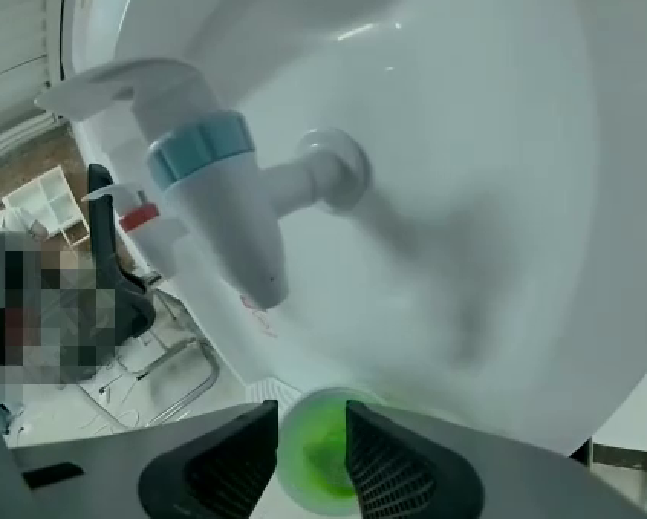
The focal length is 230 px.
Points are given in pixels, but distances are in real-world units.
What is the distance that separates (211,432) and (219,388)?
39.03 inches

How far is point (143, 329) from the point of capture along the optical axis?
67.4 centimetres

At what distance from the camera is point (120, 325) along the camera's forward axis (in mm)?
629

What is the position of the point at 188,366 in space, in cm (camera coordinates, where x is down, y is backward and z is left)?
(54.3, -99.5, 69.6)

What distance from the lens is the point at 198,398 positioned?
79.1cm

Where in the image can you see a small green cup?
(312, 461)

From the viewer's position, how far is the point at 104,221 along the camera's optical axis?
24.49 inches

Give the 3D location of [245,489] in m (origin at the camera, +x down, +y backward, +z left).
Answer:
(0.090, -0.061, 0.030)

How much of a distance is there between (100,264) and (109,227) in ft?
0.536

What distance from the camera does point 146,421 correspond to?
27.59 inches

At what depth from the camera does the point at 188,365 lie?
100.6 centimetres

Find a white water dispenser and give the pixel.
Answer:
[503, 124]

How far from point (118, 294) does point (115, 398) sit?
0.789 metres

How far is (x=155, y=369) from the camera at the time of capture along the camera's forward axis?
3.377 ft

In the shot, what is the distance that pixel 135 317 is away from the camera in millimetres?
661
